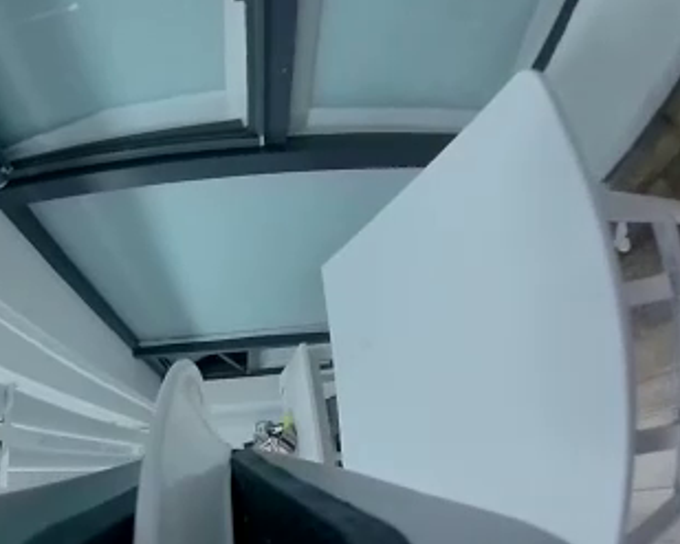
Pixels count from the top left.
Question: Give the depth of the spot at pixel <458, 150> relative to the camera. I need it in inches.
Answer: Around 17.7 in

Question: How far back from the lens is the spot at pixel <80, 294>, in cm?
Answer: Around 120.7 cm

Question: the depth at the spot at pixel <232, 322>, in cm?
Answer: Around 202.1 cm

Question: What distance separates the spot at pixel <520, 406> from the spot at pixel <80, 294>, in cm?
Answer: Around 161.8 cm

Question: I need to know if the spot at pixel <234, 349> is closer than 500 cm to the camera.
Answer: Yes

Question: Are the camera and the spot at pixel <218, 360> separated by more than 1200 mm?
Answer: Yes

